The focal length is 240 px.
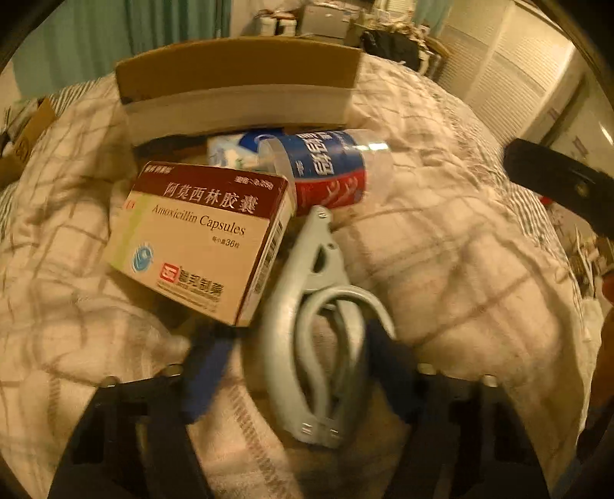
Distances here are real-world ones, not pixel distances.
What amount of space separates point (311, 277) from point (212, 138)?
15.9cm

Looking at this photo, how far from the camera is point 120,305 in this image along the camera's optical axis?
99 mm

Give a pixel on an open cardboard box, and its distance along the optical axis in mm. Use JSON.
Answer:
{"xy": [238, 88], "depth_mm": 152}

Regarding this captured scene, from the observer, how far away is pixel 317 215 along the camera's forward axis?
130 millimetres

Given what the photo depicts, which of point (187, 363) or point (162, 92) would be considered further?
point (162, 92)

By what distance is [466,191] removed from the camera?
182 millimetres

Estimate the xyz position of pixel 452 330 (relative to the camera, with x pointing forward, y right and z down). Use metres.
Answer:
(0.083, 0.066, 0.029)

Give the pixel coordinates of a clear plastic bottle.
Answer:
(330, 173)

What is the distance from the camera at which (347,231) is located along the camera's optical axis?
0.146 meters

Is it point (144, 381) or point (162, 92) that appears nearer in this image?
point (144, 381)

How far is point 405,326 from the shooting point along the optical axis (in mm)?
94

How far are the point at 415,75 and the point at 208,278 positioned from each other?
717 mm

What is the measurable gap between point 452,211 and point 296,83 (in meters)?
0.165

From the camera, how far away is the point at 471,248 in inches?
4.30

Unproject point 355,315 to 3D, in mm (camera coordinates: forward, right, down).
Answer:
(100, 25, 23)

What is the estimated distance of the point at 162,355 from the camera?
0.090 meters

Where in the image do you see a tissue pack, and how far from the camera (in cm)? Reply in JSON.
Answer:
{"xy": [230, 150], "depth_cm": 17.2}

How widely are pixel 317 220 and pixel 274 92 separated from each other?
0.133 m

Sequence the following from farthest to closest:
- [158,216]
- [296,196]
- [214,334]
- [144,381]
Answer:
[296,196] → [158,216] → [214,334] → [144,381]

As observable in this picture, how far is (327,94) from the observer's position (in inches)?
7.00

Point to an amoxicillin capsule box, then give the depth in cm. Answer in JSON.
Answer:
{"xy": [200, 238], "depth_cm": 10.4}
